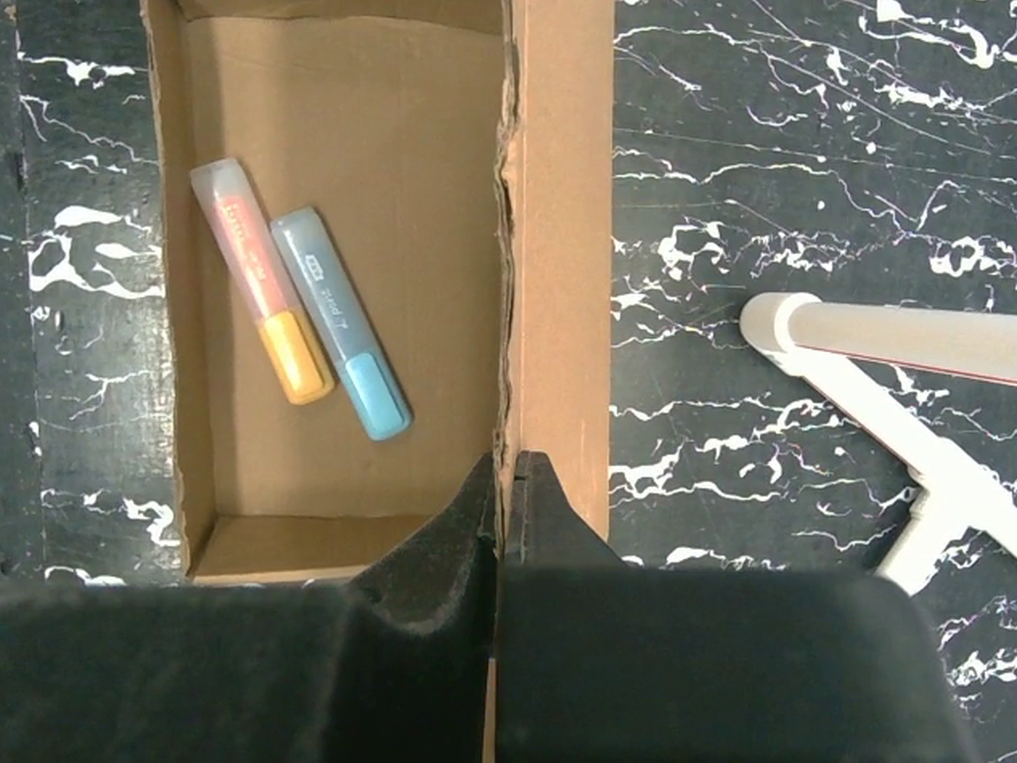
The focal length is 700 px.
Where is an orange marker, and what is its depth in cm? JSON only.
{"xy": [224, 191], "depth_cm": 31.9}
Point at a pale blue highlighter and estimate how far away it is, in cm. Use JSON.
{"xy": [314, 264], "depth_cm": 33.1}
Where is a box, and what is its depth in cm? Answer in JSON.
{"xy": [408, 108], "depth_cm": 34.3}
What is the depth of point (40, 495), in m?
0.326
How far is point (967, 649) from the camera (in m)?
0.505
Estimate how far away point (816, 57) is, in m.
0.404
